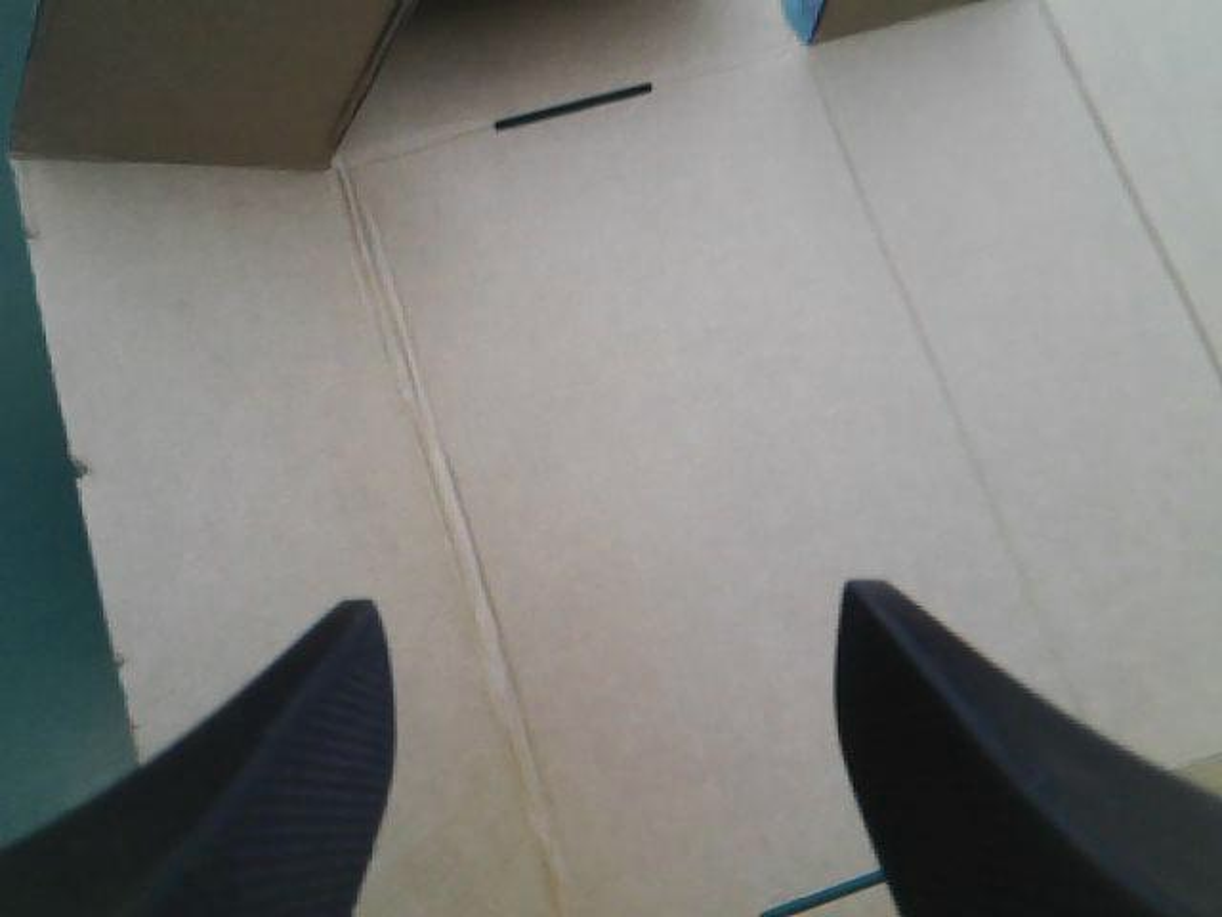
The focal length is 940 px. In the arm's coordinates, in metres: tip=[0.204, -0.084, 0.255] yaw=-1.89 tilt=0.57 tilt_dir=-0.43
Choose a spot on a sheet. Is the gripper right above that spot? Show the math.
Sheet: pixel (29, 575)
Where the gripper would land: (568, 626)
Error right in the picture ≈ -0.171 m
Error up in the picture ≈ 0.021 m
Picture right, in the arm's axes = (cos(yaw), sin(yaw)) = (cos(-1.89), sin(-1.89)) = (-0.314, -0.949)
Picture up, in the arm's axes = (-sin(yaw), cos(yaw)) = (0.949, -0.314)
Move = error right × picture right + error up × picture up = -0.171 × (-0.314, -0.949) + 0.021 × (0.949, -0.314) = (0.074, 0.156) m
Target = tip + move = (0.204, -0.084) + (0.074, 0.156) = (0.278, 0.072) m
Length of the move = √(0.074² + 0.156²) = 0.173 m
Lined up (within 0.02 m)? 0.173 ≥ 0.02, so no
